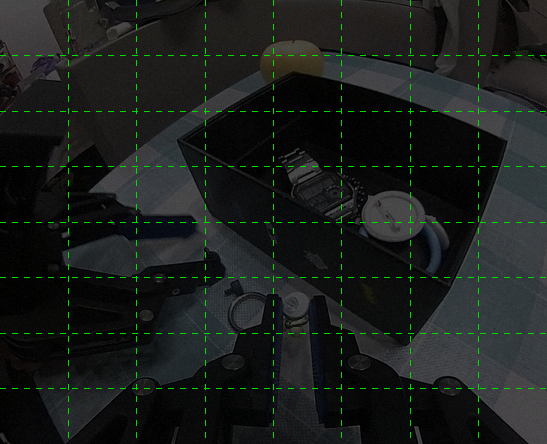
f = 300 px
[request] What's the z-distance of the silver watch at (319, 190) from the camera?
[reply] Approx. 19cm
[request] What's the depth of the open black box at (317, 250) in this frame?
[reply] Approx. 14cm
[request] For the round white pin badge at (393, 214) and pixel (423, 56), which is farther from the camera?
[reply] Pixel (423, 56)
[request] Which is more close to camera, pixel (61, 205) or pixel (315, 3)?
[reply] Pixel (61, 205)
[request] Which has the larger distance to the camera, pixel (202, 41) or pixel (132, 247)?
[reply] Pixel (202, 41)
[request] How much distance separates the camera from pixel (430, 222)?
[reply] Approx. 17cm
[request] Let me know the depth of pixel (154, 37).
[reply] Approx. 32cm
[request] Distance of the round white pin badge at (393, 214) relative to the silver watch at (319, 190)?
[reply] Approx. 5cm
